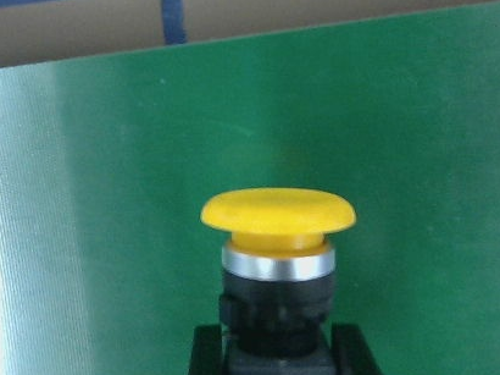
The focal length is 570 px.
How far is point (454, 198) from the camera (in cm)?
19.6
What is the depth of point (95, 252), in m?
0.200
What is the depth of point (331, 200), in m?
0.152
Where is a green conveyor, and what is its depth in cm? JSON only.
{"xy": [29, 257], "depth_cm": 20.0}
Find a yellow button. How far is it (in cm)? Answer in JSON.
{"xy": [271, 221], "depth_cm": 14.3}
